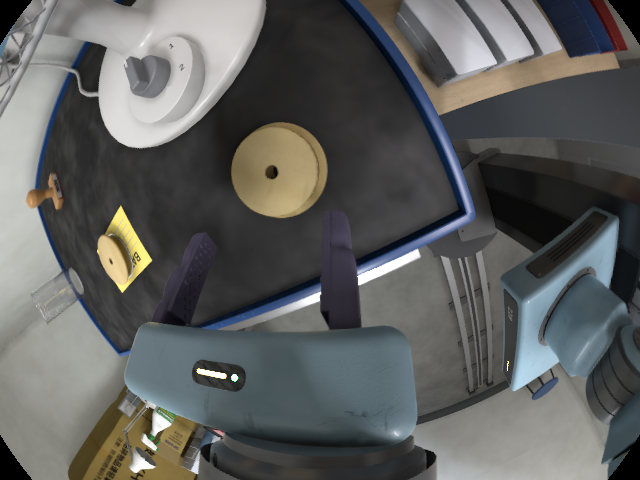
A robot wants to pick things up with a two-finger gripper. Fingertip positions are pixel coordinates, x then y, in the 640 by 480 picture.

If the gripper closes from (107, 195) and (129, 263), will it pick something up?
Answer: No

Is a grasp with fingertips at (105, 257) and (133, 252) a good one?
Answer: Yes

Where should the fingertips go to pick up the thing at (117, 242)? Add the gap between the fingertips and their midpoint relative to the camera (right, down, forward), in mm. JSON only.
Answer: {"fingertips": [[105, 225], [134, 286]], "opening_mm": 89, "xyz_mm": [-259, 21, 208]}

